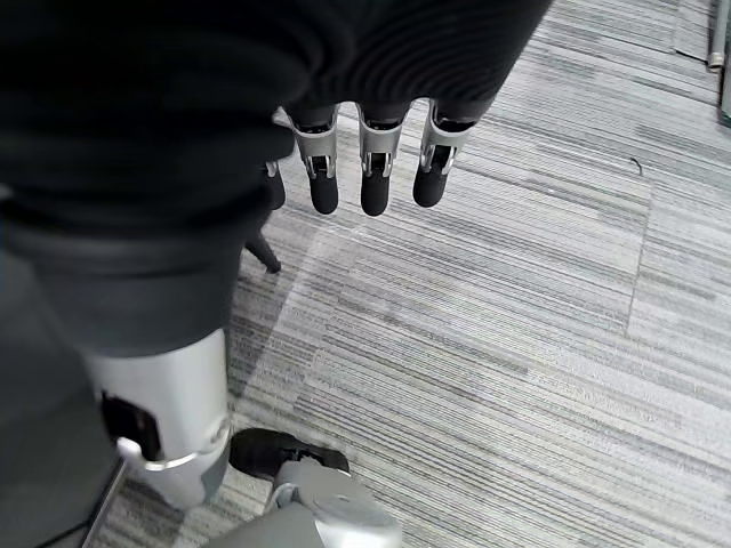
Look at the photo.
Taking 27cm as the threshold, is the spot at (667, 223) beyond it from the camera?
Yes.
What is the distance between the camera and the spot at (671, 327)? Roughly is fine.
57cm.
If you stretched a string from the spot at (671, 327) straight to the spot at (591, 339), how long would it be? Roughly is fine.
13cm.
between the spot at (586, 300) and the spot at (412, 22) which is further from camera
The spot at (586, 300).
Is the spot at (585, 190) in excess of 50cm from the lens?
Yes.
How far back from the lens is the spot at (591, 339)? Roughly is fine.
57cm.
Tell me how far it is between the spot at (667, 223) and the spot at (343, 299). Roughly is fine.
57cm.
